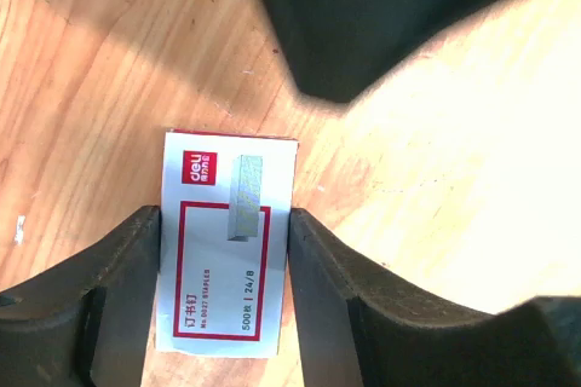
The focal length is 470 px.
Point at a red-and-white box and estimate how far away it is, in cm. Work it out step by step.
Location: (220, 284)
Edges: (215, 354), (231, 136)
Span in pixels = √((231 - 215)² + (354 - 136)²) = 219 px
Real span ≈ 6.8 cm
Distance = focal length × real span / span in pixels = 470 × 6.8 / 219 = 14.6 cm
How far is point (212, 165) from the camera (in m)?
0.138
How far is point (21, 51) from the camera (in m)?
0.144
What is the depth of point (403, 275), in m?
0.157
